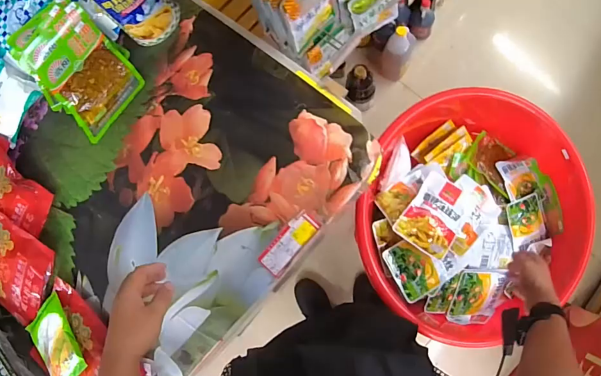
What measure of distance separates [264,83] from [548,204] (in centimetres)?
70.9

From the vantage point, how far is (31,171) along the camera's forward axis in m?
0.653

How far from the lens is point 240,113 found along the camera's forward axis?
0.580m

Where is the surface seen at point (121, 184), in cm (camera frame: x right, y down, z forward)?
(-29.0, -0.7, 59.5)

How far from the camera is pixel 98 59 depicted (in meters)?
0.609

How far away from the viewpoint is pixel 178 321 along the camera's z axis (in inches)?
21.31

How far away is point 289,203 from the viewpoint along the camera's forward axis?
0.542 meters

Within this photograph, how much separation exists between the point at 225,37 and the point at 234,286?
0.388 m

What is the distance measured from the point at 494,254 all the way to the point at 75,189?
82.1 cm

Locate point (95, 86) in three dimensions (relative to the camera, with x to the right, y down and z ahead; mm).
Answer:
(-367, -181, 621)

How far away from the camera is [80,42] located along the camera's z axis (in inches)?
23.66

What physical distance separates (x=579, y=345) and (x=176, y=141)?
1326mm

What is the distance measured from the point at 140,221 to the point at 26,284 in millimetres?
269

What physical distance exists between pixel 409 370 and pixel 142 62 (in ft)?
2.068

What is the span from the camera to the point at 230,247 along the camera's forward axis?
0.549m

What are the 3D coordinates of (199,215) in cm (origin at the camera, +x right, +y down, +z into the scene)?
(-15.0, 4.1, 57.0)

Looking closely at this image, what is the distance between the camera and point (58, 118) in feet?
2.120

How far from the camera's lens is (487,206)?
0.766 m
